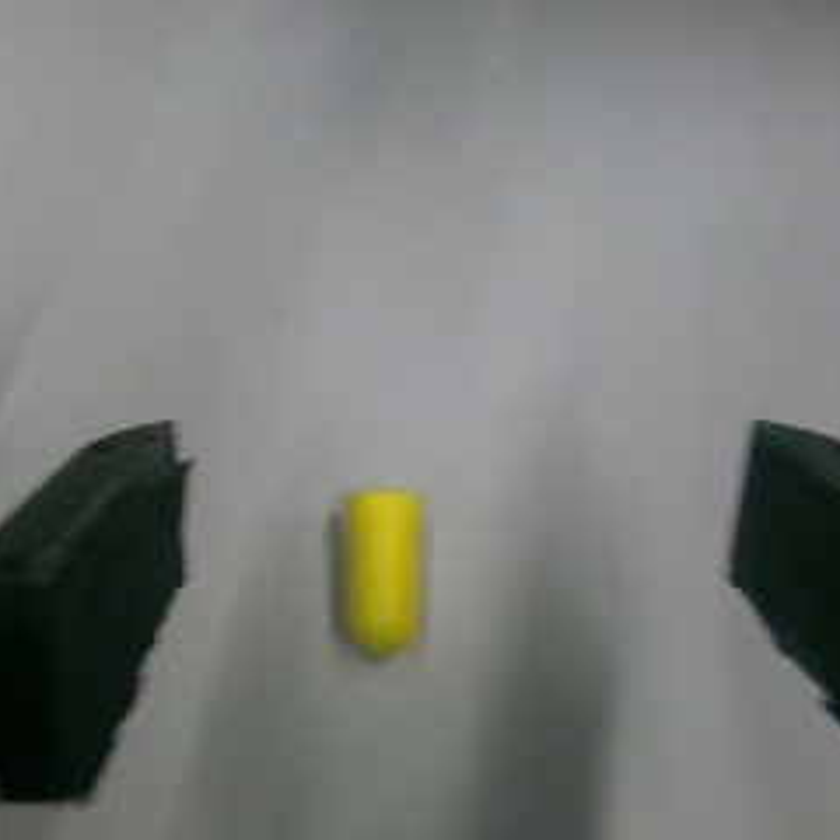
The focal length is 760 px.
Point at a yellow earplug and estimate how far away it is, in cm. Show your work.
Pixel: (383, 575)
Edges: (381, 491), (381, 656)
Apparent size = 656 - 491 = 165 px
Actual size ≈ 2.6 cm
Distance = focal length · actual size / apparent size = 760 · 2.6 / 165 = 12.0 cm
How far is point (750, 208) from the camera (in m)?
0.171
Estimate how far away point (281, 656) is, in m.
0.122
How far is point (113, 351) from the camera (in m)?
0.143
